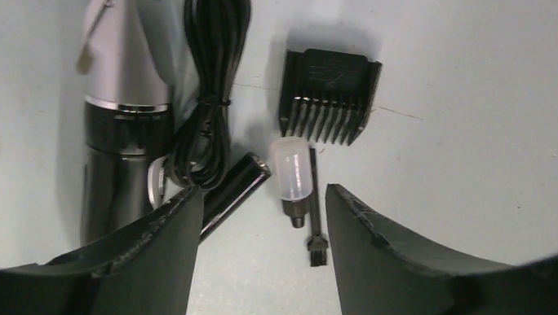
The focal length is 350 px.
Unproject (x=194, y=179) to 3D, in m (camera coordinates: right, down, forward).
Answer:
(-0.045, 0.012, 0.186)

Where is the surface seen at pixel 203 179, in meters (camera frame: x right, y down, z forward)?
(-0.041, 0.012, 0.187)

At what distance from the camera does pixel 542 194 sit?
8.92 inches

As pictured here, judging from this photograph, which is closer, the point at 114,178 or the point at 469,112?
the point at 114,178

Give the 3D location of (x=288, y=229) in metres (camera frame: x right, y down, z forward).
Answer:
(0.005, 0.044, 0.217)

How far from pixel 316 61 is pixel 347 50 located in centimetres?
2.2

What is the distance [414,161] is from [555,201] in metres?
0.102

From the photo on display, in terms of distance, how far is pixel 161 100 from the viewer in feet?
0.505

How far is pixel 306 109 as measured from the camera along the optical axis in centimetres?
18.4

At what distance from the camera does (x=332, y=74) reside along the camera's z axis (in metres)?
0.176

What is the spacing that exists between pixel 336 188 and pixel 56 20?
0.510 feet

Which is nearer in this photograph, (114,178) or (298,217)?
(114,178)

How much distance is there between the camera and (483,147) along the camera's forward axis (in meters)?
0.211

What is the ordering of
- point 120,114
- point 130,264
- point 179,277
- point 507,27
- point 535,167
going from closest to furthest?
point 130,264 → point 179,277 → point 120,114 → point 507,27 → point 535,167

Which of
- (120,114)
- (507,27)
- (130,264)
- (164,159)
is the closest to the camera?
(130,264)

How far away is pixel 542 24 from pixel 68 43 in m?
0.246

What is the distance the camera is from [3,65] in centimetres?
16.9

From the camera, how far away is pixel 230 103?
0.573ft

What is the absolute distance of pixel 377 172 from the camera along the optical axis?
0.689 feet

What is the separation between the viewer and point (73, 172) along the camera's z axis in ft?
0.630

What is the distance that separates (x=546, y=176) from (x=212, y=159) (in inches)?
8.04

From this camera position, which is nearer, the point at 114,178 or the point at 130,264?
the point at 130,264

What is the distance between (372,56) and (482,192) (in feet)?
0.372
